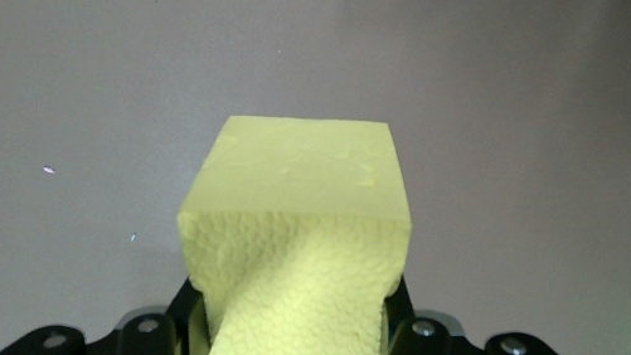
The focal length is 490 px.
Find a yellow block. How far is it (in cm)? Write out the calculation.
Location: (295, 224)
Endpoints: (184, 247), (404, 257)
Span in the image = sqrt((404 - 184)^2 + (257 - 247)^2) = 220 px
Actual span ≈ 5.9 cm
Distance from the camera = focal length * actual span / span in the image = 490 * 5.9 / 220 = 13.1 cm
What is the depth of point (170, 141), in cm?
40.7
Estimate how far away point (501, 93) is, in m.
0.399
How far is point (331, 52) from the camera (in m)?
0.386
